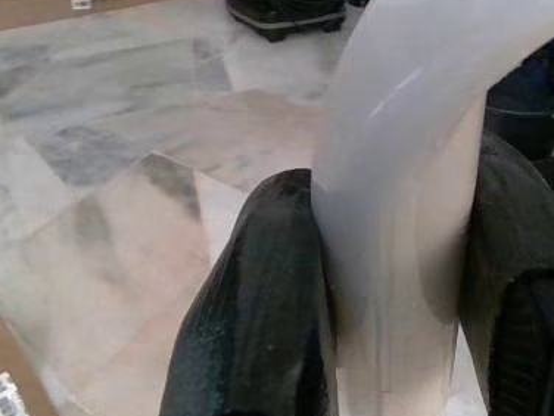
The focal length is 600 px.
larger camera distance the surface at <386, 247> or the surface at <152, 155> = The surface at <152, 155>.
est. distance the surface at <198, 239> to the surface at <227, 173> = 17.7cm.
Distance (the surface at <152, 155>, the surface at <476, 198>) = 116.3cm.
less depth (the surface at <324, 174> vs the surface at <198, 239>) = The surface at <324, 174>.
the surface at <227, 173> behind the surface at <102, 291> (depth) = 19.2cm.
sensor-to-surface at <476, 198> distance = 7.1cm.
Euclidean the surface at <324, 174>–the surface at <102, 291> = 94.7cm.
